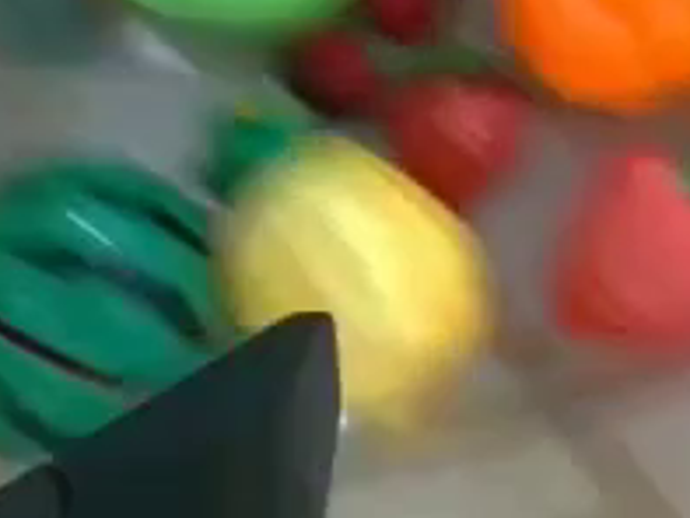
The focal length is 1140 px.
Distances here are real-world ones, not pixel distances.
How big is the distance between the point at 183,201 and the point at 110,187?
0.050 ft

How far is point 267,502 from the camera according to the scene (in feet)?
0.293

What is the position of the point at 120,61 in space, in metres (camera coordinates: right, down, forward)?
(-0.053, -0.049, 0.293)

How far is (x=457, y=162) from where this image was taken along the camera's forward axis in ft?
0.813

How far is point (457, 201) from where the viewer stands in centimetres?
25.4

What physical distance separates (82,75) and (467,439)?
0.129 m

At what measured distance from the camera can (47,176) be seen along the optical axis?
23.9 cm

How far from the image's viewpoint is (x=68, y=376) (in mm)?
224

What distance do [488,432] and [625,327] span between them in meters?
0.053

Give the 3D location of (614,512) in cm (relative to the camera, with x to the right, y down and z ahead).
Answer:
(6.2, 5.9, 26.1)

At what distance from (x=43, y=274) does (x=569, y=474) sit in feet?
0.402

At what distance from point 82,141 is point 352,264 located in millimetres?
96

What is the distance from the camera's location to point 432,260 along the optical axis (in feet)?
0.747

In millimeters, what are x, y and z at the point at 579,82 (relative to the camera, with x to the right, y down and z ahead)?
(52, -39, 246)

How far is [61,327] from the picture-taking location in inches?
8.79

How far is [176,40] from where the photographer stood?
0.288 m

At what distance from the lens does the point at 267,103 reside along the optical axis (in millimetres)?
282
